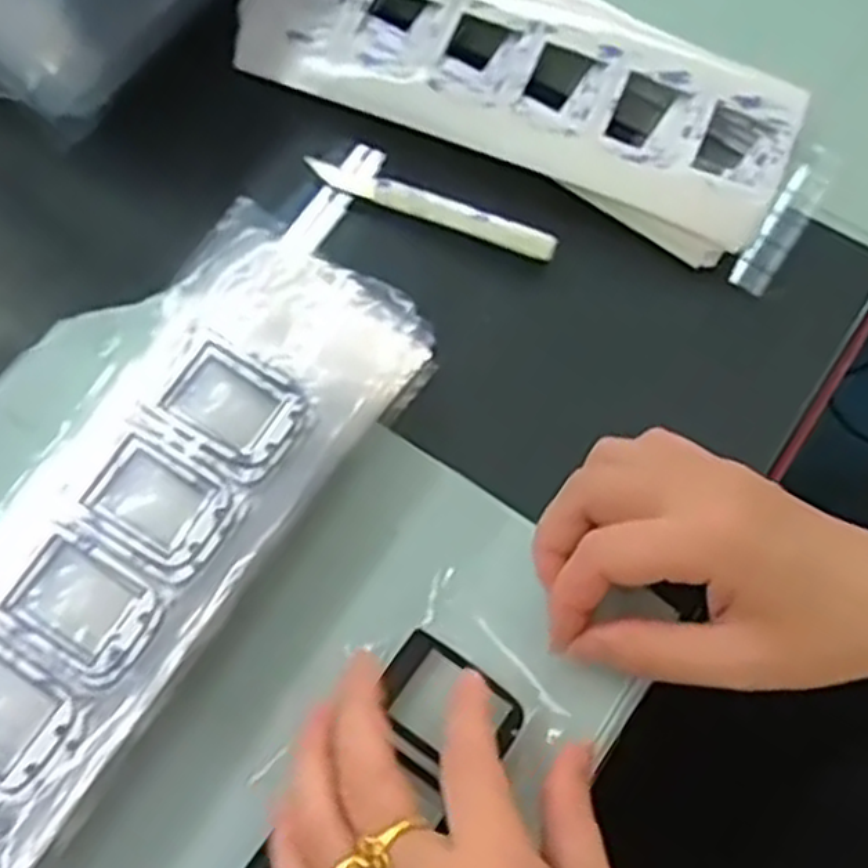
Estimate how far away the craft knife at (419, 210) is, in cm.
40.5
